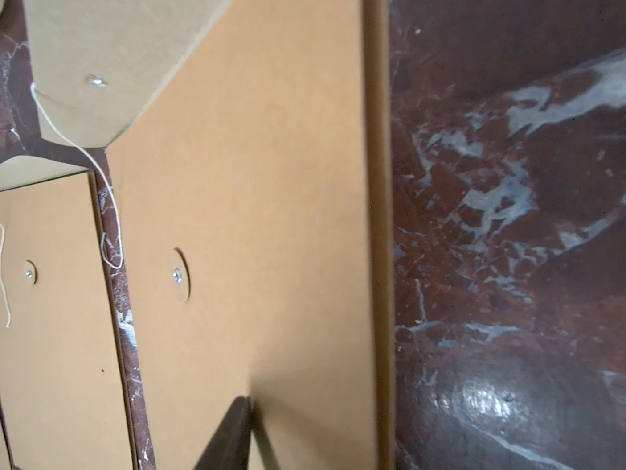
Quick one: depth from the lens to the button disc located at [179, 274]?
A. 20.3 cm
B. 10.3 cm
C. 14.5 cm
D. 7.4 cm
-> C
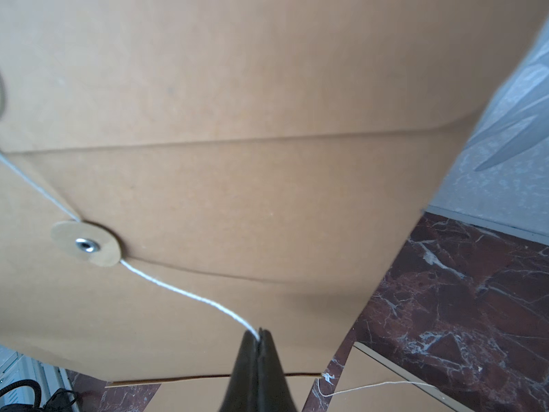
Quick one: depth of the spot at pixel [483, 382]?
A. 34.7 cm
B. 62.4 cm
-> A
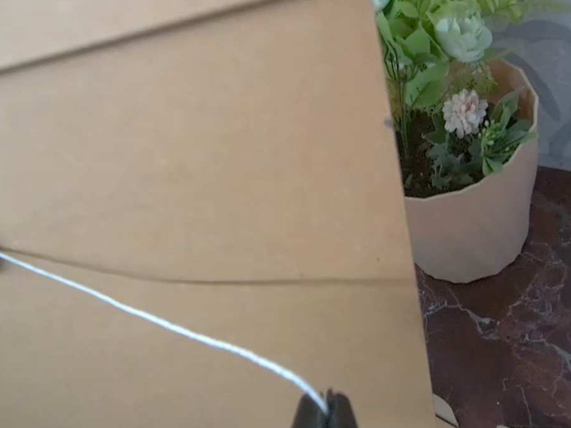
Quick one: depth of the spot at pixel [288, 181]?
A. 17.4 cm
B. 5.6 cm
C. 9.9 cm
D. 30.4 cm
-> C
